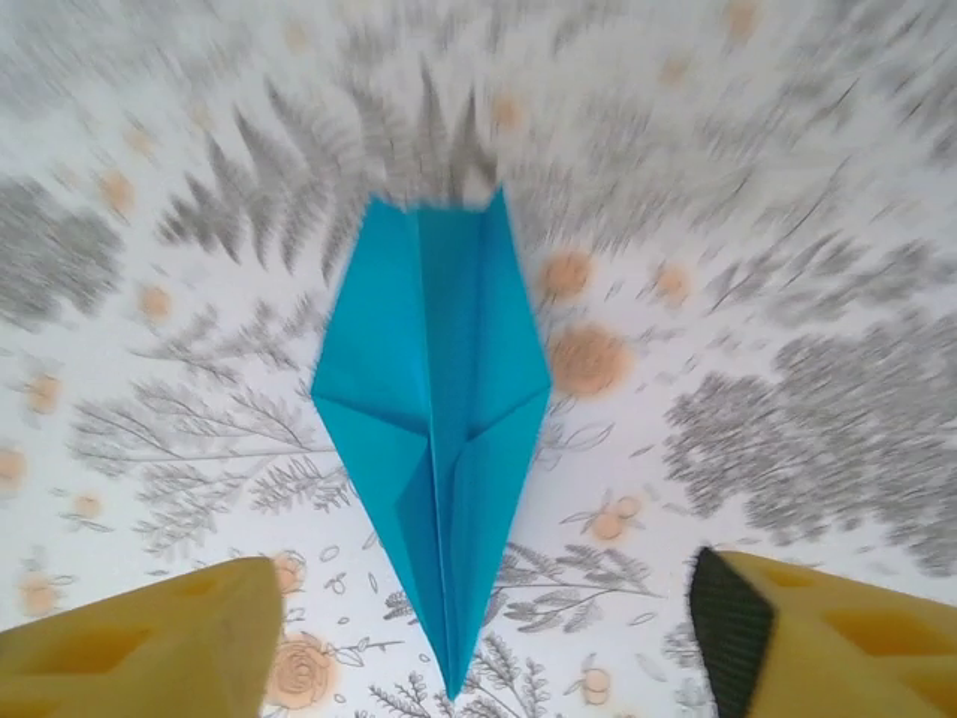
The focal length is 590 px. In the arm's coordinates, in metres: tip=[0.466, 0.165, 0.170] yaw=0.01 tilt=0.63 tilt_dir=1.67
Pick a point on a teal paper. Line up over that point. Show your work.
Teal paper: at (434, 385)
Where the gripper would land: (507, 517)
Offset right in the image ≈ -0.027 m
Offset up in the image ≈ 0.049 m
Image right, in the arm's axes = (cos(yaw), sin(yaw)) = (cos(0.01), sin(0.01)) = (1.000, 0.010)
Image up, in the arm's axes = (-sin(yaw), cos(yaw)) = (-0.010, 1.000)
Move = offset right × image right + offset up × image up = -0.027 × (1.000, 0.010) + 0.049 × (-0.010, 1.000) = (-0.027, 0.049) m
Target = tip + move = (0.466, 0.165) + (-0.027, 0.049) = (0.439, 0.214) m
Distance to move = √((-0.027)² + 0.049²) = 0.056 m
Lined up already (within 0.02 m)? 0.056 ≥ 0.02, so no
